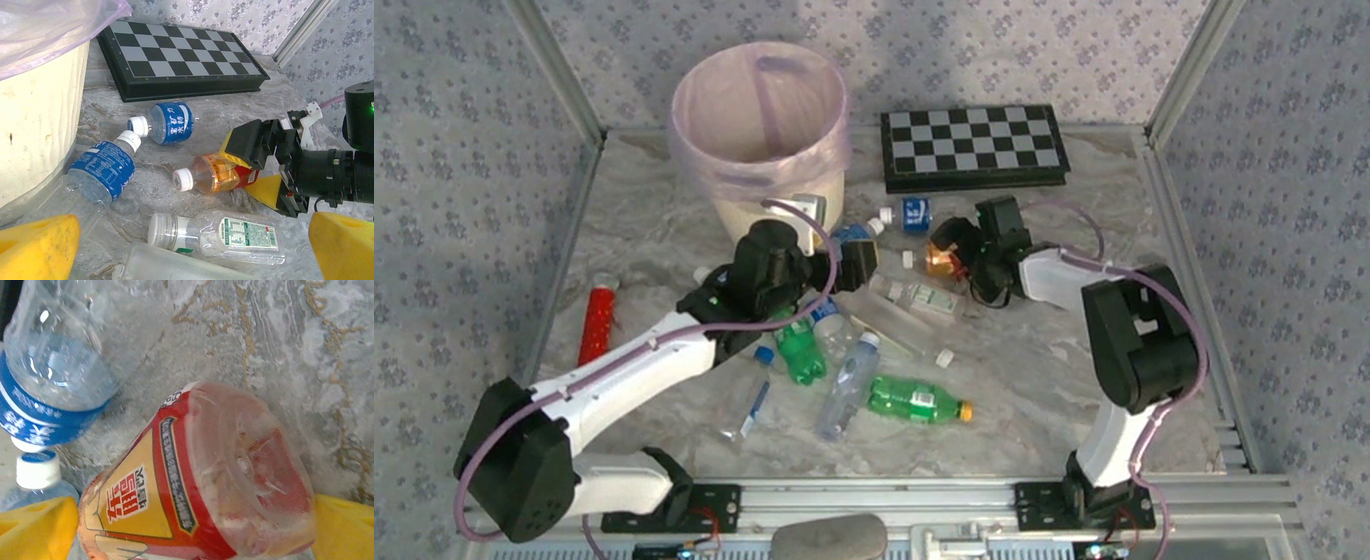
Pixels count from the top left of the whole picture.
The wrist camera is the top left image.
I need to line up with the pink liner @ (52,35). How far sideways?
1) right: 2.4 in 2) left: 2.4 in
2) left: 2.4 in
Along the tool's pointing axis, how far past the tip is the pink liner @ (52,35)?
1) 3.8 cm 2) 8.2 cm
1) 3.8 cm
